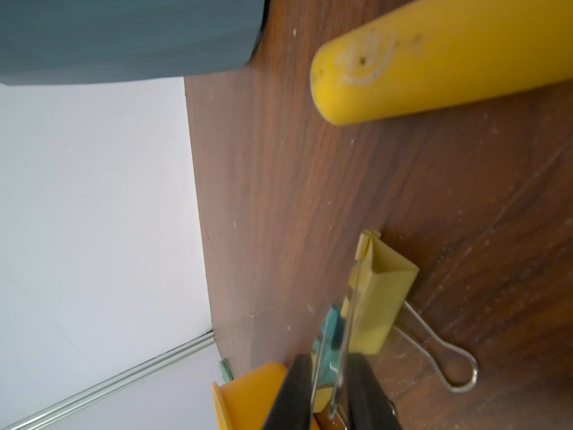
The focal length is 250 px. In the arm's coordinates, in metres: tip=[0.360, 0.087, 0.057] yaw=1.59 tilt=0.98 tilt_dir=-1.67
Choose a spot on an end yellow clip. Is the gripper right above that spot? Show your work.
End yellow clip: at (383, 298)
Going straight down, the gripper lands at: (372, 336)
Offset right in the image ≈ 0.003 m
Offset up in the image ≈ 0.020 m
Image right, in the arm's axes = (cos(yaw), sin(yaw)) = (cos(1.59), sin(1.59)) = (-0.019, 1.000)
Image up, in the arm's axes = (-sin(yaw), cos(yaw)) = (-1.000, -0.019)
Move = offset right × image right + offset up × image up = 0.003 × (-0.019, 1.000) + 0.020 × (-1.000, -0.019) = (-0.020, 0.003) m
Goal = tip + move = (0.360, 0.087) + (-0.020, 0.003) = (0.340, 0.090) m
Distance to move = √((-0.020)² + 0.003²) = 0.02022 m
Lined up (within 0.02 m)? 0.02022 ≥ 0.02, so no
